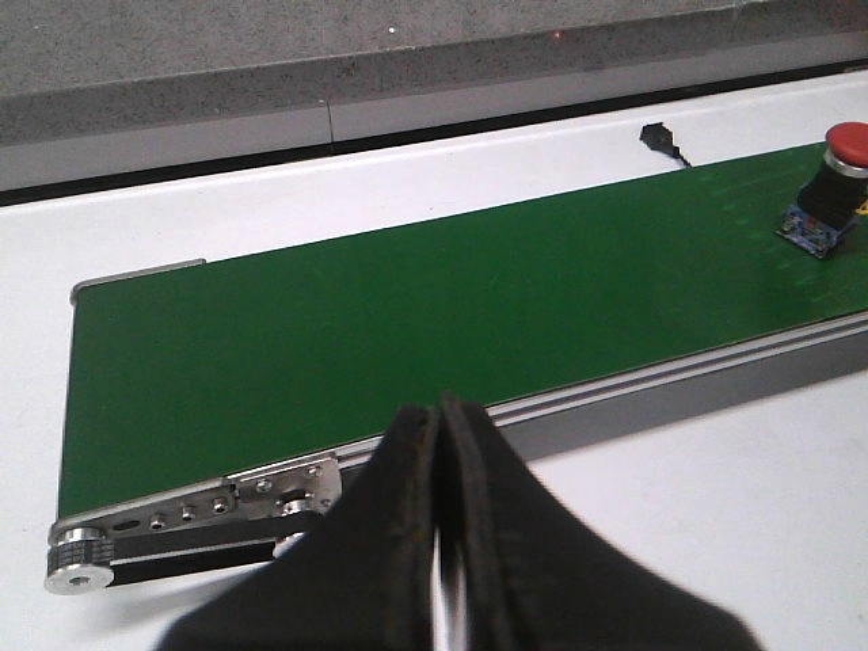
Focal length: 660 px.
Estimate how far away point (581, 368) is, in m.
0.36
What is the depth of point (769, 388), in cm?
41.8
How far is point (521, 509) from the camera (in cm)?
8.0
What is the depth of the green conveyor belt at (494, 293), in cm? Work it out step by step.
Real size ≈ 43.4 cm
Opposite edges: (68, 404), (778, 220)
Apparent size = √((778 − 68)² + (404 − 220)²) = 733 px
Depth = focal length × real size / apparent size = 660 × 43.4 / 733 = 39.1 cm
